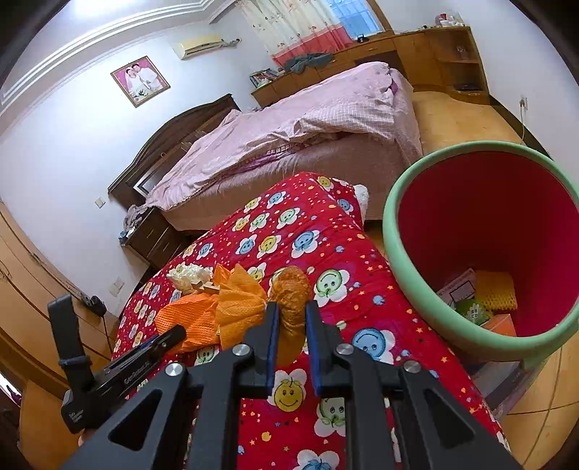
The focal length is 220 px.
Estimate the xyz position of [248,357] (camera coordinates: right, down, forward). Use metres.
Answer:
(-0.015, 0.038, 0.073)

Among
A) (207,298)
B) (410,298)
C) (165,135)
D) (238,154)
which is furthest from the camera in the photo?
(165,135)

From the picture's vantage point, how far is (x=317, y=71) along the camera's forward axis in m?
2.23

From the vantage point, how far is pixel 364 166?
2.182 ft

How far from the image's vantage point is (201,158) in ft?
5.65

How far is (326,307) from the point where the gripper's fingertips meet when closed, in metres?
0.07

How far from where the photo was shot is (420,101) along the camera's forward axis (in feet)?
5.38

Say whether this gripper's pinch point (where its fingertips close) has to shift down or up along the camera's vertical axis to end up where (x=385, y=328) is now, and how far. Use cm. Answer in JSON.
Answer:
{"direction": "down", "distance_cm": 2.1}

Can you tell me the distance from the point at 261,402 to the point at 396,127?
747mm

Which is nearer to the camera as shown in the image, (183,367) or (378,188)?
(183,367)

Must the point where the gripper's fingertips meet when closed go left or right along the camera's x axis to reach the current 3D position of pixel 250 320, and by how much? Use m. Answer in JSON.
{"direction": "left", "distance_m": 0.025}

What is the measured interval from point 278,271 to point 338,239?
75 mm

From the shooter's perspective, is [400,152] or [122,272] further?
[122,272]

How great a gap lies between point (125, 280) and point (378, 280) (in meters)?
2.29

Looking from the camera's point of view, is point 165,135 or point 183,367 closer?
point 183,367

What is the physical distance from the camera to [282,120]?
1091mm

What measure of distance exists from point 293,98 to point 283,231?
1896 millimetres

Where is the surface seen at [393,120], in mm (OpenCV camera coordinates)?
(324, -410, 553)

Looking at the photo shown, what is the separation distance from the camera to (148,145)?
178.8 centimetres

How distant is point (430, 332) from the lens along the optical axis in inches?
4.99

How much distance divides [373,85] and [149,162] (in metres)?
2.12

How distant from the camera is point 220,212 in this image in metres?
1.28

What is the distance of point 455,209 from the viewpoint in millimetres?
242

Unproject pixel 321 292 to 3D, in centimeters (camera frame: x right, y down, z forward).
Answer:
(2.8, 3.8, 20.1)

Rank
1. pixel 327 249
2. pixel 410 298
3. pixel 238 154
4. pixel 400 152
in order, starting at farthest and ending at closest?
pixel 238 154, pixel 400 152, pixel 327 249, pixel 410 298

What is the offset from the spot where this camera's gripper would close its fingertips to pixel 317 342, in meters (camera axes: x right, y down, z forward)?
(0.010, -0.001, -0.047)

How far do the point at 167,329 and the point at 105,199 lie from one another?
216.6 centimetres
